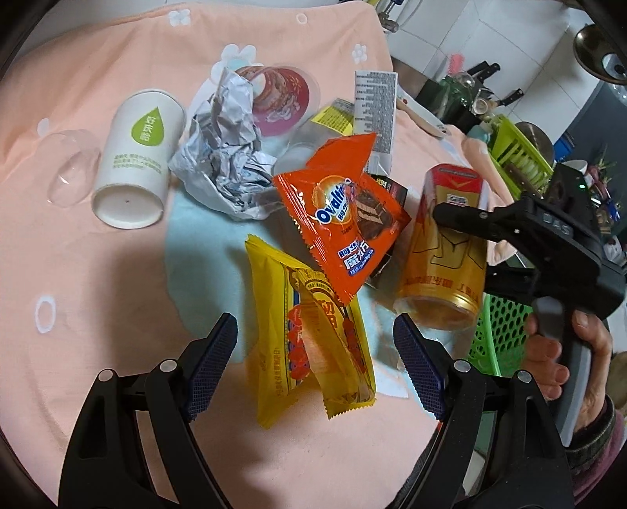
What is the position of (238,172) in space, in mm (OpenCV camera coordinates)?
(-43, -45, 126)

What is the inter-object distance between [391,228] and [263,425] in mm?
157

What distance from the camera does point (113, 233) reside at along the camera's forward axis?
12.6 cm

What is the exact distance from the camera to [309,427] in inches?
4.45

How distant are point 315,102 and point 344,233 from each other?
173 mm

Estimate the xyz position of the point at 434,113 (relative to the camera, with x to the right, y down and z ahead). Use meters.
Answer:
(0.365, -0.430, 0.589)

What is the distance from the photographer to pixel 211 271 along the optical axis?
144 millimetres

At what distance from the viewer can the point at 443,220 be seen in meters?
0.15

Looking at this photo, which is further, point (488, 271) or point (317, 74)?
point (317, 74)

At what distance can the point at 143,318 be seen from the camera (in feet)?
0.36

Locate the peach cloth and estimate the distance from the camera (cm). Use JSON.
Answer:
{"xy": [118, 274], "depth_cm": 11.6}

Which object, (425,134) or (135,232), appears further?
(425,134)

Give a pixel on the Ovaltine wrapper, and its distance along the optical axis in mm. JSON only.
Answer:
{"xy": [341, 219], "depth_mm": 143}

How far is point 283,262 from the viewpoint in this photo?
0.12 m

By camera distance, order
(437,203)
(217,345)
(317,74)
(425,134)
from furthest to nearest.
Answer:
(425,134), (317,74), (437,203), (217,345)

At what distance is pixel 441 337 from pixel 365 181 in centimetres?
14.8

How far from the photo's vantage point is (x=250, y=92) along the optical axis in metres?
0.10

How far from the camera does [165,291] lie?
12.5cm

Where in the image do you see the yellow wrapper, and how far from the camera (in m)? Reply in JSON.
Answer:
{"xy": [310, 345], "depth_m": 0.102}

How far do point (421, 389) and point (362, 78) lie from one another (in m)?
0.24
